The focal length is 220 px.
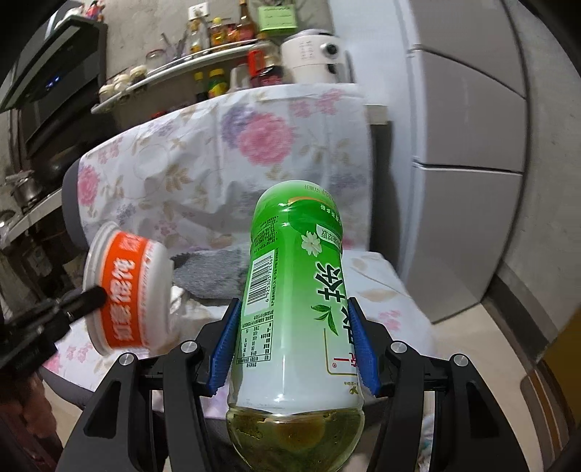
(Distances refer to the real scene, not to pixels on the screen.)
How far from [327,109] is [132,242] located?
1.326 feet

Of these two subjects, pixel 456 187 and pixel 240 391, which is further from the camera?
pixel 456 187

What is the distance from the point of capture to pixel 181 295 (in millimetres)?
343

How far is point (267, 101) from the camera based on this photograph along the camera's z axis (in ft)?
1.258

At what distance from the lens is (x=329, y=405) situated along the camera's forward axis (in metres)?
0.067

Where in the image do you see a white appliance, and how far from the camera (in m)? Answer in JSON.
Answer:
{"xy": [312, 55], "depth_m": 0.500}

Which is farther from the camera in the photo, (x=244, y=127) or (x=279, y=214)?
(x=244, y=127)

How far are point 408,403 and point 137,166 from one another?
0.548 meters

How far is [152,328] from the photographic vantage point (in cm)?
15.5

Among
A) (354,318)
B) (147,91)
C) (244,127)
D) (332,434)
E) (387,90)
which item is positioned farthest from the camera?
(147,91)

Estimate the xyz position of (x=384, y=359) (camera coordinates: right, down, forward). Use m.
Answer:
(0.034, 0.042, 0.071)

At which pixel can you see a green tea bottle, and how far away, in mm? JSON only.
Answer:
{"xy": [298, 291], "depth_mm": 100}

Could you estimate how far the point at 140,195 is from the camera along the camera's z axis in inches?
15.65

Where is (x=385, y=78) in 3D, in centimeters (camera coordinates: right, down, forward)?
(24.1, -43.3, 41.8)

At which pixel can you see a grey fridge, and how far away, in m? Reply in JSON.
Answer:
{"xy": [468, 145], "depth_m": 0.365}

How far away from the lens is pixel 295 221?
130 millimetres

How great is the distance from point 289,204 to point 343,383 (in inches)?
4.16

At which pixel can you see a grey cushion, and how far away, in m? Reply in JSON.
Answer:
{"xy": [211, 272], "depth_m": 0.349}

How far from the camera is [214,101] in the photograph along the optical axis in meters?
0.384

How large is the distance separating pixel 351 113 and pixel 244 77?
51.1 centimetres

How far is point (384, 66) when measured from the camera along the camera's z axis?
39.9 centimetres
